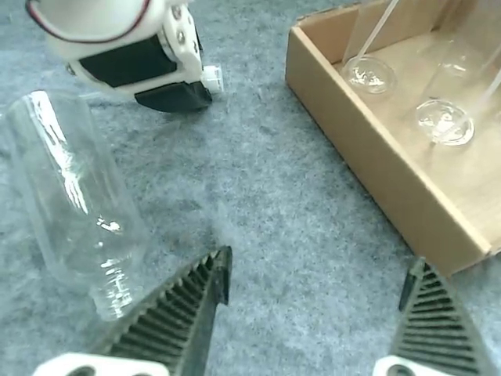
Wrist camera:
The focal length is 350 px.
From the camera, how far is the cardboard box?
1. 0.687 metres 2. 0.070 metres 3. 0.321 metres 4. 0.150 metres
4.

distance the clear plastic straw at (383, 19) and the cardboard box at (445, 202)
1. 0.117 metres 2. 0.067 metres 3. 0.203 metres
1.

